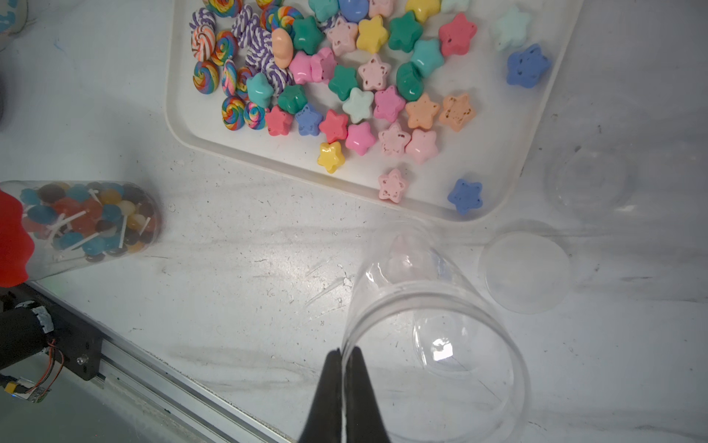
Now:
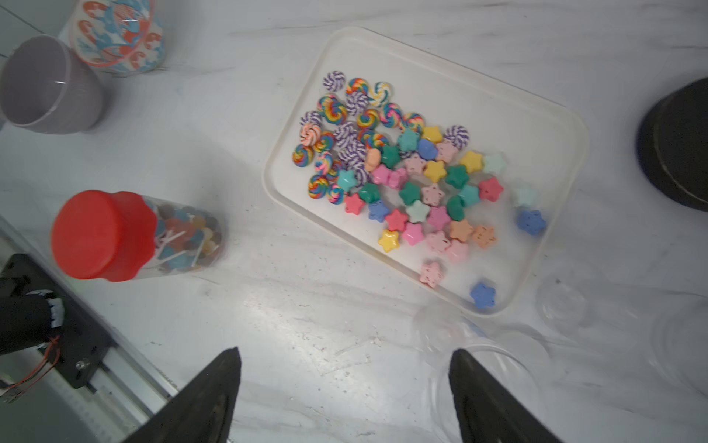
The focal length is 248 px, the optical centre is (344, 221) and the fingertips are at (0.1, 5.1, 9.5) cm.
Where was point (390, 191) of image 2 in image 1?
[319, 87]
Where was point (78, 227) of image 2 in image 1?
out of view
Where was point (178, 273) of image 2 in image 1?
[114, 257]
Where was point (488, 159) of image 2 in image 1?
out of view
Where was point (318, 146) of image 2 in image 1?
[217, 56]
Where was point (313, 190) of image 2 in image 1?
[229, 120]
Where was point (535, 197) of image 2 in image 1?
[529, 23]
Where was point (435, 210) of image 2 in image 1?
[381, 95]
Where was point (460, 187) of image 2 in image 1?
[412, 48]
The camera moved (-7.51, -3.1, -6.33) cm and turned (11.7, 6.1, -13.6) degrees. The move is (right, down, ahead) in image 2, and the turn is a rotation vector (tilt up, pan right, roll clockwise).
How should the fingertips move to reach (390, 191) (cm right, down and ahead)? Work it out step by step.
Match in image 1: (319, 87)
Lens distortion: small
Without the rotation = (319, 87) rotated by (-11.7, -6.1, 13.6) degrees = (320, 141)
Parallax in x = 320 - 390 = -70 px
Pixels from centre = 320 - 344 = -24 px
Depth = (focal length * move right - pixels from centre * move ahead) / parallax = (248 * (-7.51) - (-24) * (-6.33)) / (-70) = (-1862.48 - 151.92) / (-70) = -2014.4 / (-70) = 28.8 cm
Right of the camera ≈ 5.4 cm
Down from the camera ≈ -3.3 cm
From the fingertips = (right, down, depth) - fingertips = (5.4, -3.3, 28.8) - (0.1, 5.1, 9.5) = (5.3, -8.4, 19.3) cm
Would closing now pinch that exact spot? no
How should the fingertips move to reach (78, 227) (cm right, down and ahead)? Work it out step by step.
Match in image 1: out of view, so can't triangulate
Depth ≈ 19.1 cm
Right of the camera = (x - centre x) * depth / focal length = (78 - 344) * 19.1 / 248 = -20.5 cm
Down from the camera = (y - centre y) * depth / focal length = (227 - 221) * 19.1 / 248 = 0.5 cm
From the fingertips = (right, down, depth) - fingertips = (-20.5, 0.5, 19.1) - (0.1, 5.1, 9.5) = (-20.6, -4.6, 9.6) cm
Would closing now pinch that exact spot? no
